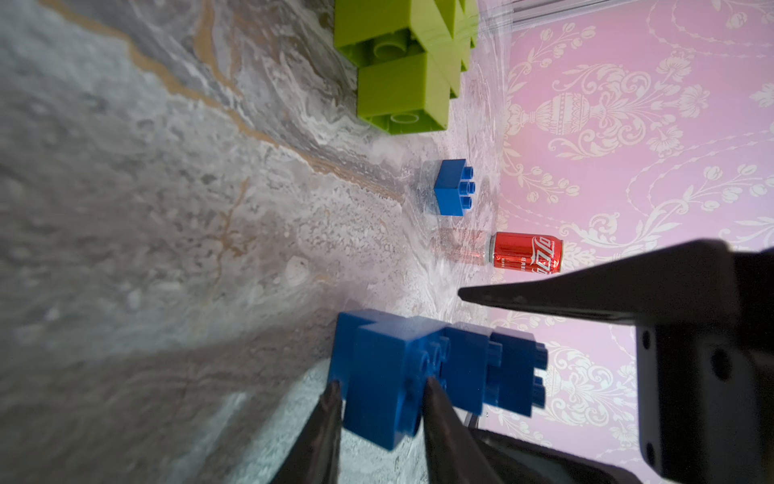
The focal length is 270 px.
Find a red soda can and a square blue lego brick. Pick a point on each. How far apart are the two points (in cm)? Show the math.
Red soda can: at (530, 253), depth ≈ 47.6 cm
Square blue lego brick: at (455, 187), depth ≈ 20.8 cm
Gap in the image plane ≈ 21.1 cm
Depth gap = 47.6 - 20.8 = 26.8 cm
Total distance = √(gap in the image plane² + depth gap²) = √(21.1² + 26.8²) = 34.1 cm
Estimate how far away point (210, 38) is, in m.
0.07
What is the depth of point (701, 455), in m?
0.10
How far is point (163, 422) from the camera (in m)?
0.06
